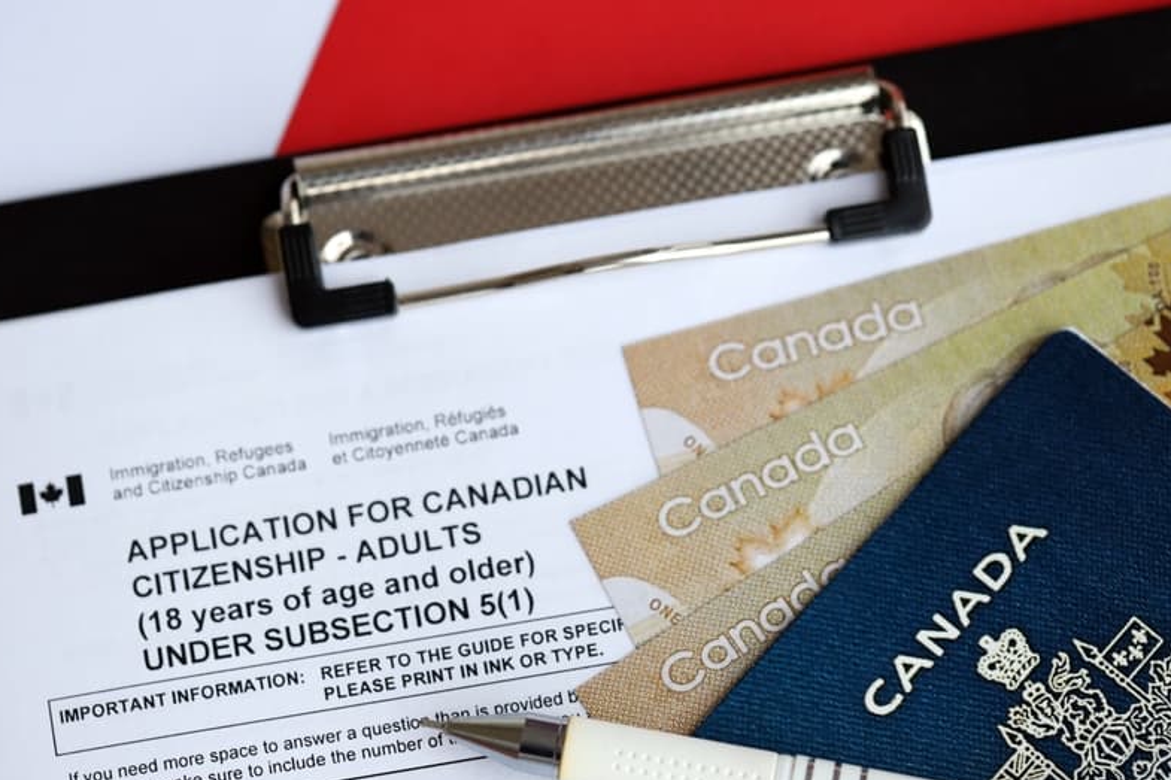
The camera sees the metal clip near (x=598, y=178) at a depth of 29.1cm.
Physically, the metal clip near (x=598, y=178) is about 10.4cm in length.
The span of the black clip handle near (x=319, y=296) along its longest direction is 2.1cm.
The range from the camera to the black clip handle near (x=319, y=296) is 28.5cm.
